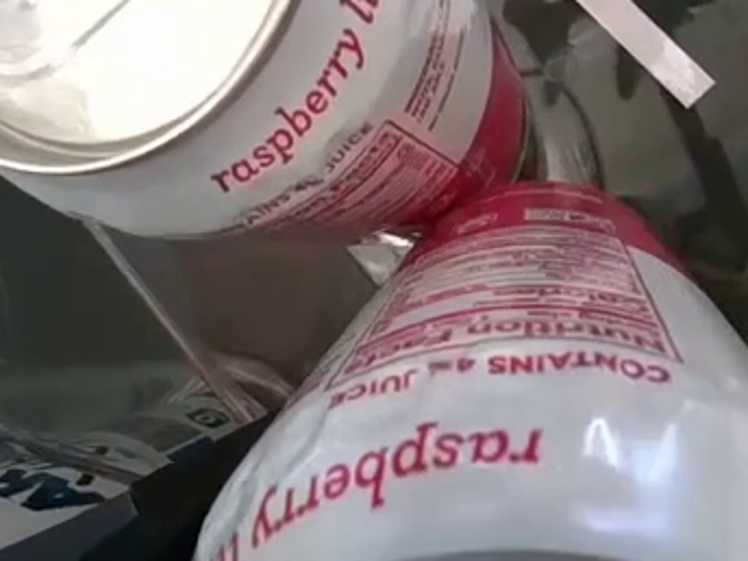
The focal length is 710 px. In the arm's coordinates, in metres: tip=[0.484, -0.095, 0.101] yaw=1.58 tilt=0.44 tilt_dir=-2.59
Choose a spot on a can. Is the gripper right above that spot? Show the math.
Can: pixel (542, 518)
Going straight down, the gripper lands at: (530, 446)
Error right in the image ≈ 0.010 m
Error up in the image ≈ 0.004 m
Image right, in the arm's axes = (cos(yaw), sin(yaw)) = (cos(1.58), sin(1.58)) = (-0.009, 1.000)
Image up, in the arm's axes = (-sin(yaw), cos(yaw)) = (-1.000, -0.009)
Move = error right * image right + error up * image up = 0.010 * (-0.009, 1.000) + 0.004 * (-1.000, -0.009) = (-0.004, 0.010) m
New position = tip + move = (0.484, -0.095) + (-0.004, 0.010) = (0.480, -0.085) m
Length of the move = sqrt((-0.004)^2 + 0.010^2) = 0.011 m
Lined up (within 0.02 m)? 0.011 < 0.02, so yes
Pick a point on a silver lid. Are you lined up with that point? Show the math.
Silver lid: pixel (94, 25)
Going straight down, the gripper lands at: (530, 446)
Error right in the image ≈ -0.040 m
Error up in the image ≈ 0.050 m
Image right, in the arm's axes = (cos(yaw), sin(yaw)) = (cos(1.58), sin(1.58)) = (-0.009, 1.000)
Image up, in the arm's axes = (-sin(yaw), cos(yaw)) = (-1.000, -0.009)
Move = error right * image right + error up * image up = -0.040 * (-0.009, 1.000) + 0.050 * (-1.000, -0.009) = (-0.050, -0.040) m
New position = tip + move = (0.484, -0.095) + (-0.050, -0.040) = (0.434, -0.135) m
Length of the move = sqrt((-0.050)^2 + (-0.040)^2) = 0.064 m
Lined up (within 0.02 m)? 0.064 >= 0.02, so no
